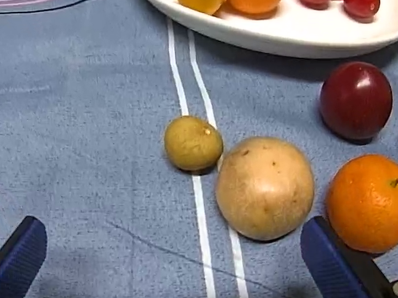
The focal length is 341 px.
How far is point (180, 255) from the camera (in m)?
0.14
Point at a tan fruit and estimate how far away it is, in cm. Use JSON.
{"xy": [193, 143], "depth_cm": 15.2}
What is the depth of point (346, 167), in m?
0.13
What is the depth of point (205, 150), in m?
0.15
